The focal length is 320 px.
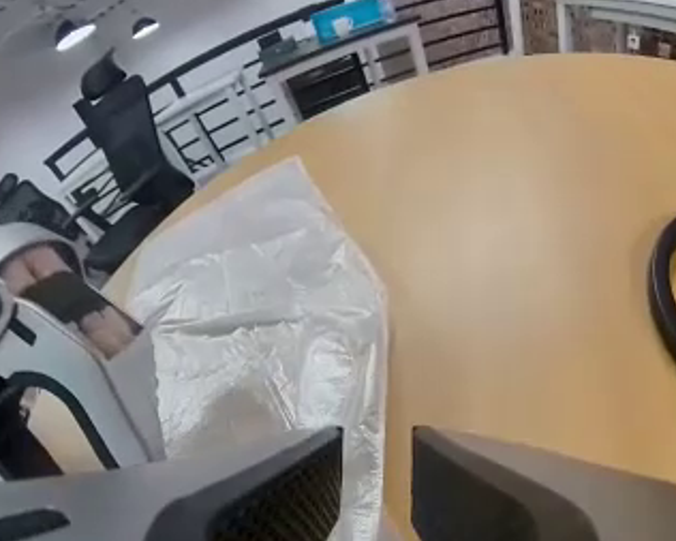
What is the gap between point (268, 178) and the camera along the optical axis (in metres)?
0.374

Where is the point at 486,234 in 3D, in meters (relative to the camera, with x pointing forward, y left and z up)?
(0.193, -0.096, 0.024)

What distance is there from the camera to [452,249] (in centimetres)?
19.7

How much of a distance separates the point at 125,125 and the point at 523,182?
169.4cm

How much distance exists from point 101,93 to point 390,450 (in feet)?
6.085

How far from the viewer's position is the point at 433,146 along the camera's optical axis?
0.298 m

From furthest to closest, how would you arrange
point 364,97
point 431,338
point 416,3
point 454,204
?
point 416,3 → point 364,97 → point 454,204 → point 431,338

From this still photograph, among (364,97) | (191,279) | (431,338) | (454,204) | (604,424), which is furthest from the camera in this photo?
(364,97)

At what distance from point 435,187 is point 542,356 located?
163 mm

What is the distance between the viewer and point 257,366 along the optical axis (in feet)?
0.618

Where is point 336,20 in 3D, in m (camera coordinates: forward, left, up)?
(1.311, 0.037, 1.196)

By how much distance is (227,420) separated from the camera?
0.560 feet

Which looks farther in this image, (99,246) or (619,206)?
(99,246)

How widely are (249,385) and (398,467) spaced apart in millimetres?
98

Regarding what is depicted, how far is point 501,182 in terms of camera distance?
22.2 cm

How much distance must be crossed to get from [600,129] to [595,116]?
29 millimetres

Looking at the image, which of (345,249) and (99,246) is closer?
(345,249)

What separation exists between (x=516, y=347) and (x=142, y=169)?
5.599 feet

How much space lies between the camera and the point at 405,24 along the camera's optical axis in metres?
1.213

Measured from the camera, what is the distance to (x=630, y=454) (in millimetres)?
85

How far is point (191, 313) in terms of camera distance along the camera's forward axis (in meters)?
0.253

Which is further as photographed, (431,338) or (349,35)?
(349,35)

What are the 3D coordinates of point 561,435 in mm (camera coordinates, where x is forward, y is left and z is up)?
(104, -88, -68)
